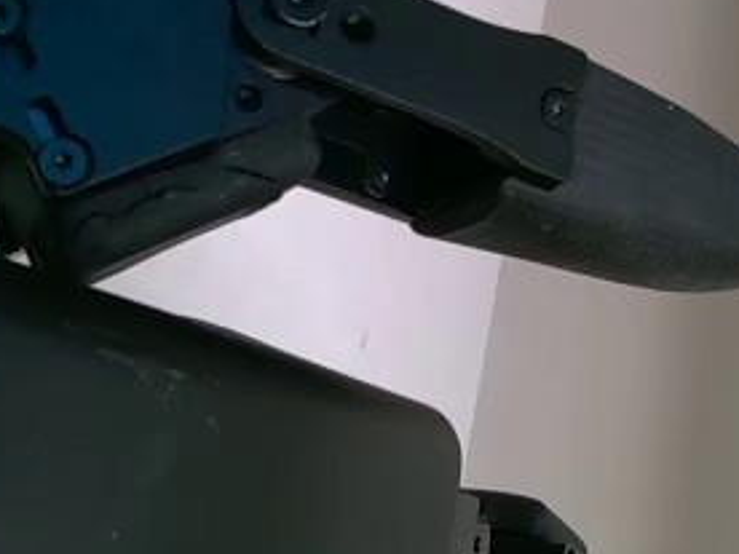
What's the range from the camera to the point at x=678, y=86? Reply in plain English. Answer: 74.1 cm.
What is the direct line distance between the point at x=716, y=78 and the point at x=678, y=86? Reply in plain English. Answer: They're about 2.9 cm apart.
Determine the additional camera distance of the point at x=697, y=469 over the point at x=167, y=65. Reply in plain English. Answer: The point at x=697, y=469 sits 57.5 cm further back.
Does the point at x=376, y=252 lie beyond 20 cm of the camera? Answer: yep
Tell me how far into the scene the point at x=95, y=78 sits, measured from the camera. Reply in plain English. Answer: Roughly 8.2 cm from the viewpoint.
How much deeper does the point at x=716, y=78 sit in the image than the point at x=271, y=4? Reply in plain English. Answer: Estimated 65.5 cm.
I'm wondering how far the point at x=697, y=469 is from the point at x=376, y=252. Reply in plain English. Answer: That's roughly 29.4 cm.
